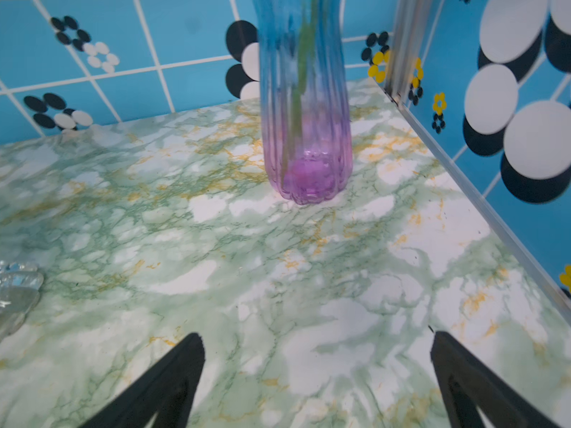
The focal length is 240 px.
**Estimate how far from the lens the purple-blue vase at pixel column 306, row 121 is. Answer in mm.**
The purple-blue vase at pixel column 306, row 121 sits about 229 mm away.

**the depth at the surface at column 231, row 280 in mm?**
247 mm or so.

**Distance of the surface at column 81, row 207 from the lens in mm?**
327 mm from the camera.

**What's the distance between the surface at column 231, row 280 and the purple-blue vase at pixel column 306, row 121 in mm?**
164 mm or so.

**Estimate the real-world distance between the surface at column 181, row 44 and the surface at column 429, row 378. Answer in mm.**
Roughly 496 mm.

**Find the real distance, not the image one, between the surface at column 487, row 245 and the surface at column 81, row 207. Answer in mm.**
Roughly 476 mm in a straight line.

